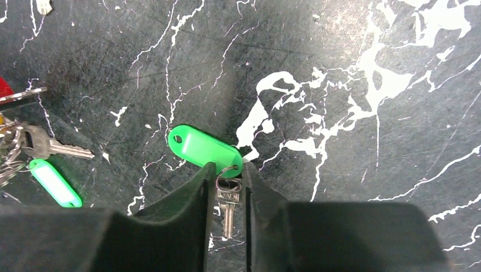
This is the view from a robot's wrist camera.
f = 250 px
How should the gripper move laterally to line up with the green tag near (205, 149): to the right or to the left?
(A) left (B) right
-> (A)
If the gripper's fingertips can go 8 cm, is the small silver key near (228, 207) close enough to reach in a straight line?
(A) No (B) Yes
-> (B)
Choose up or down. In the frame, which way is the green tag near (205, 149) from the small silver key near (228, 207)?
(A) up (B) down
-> (A)
